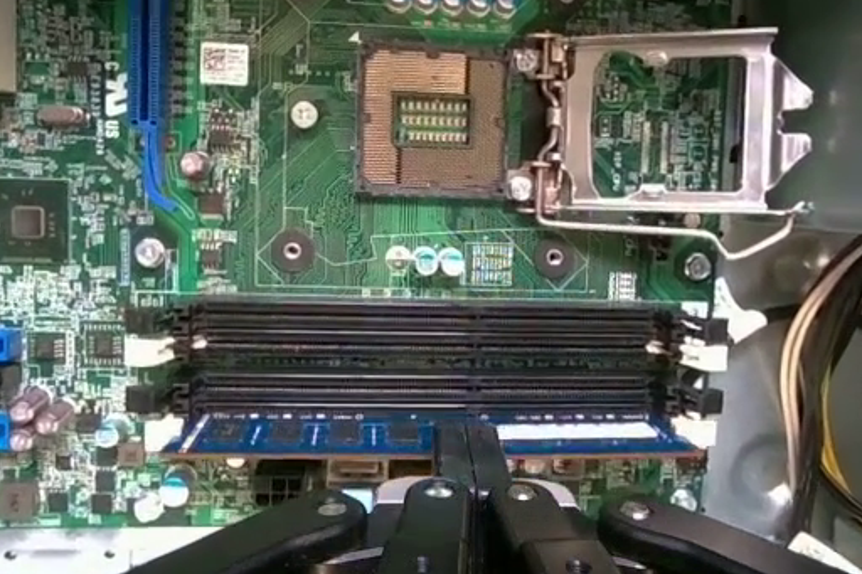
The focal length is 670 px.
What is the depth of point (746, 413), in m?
0.21
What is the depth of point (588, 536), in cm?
10.0
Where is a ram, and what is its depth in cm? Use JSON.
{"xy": [315, 433], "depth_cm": 17.6}
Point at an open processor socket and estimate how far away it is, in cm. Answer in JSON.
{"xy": [418, 122], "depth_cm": 18.7}
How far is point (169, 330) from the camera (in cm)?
16.9
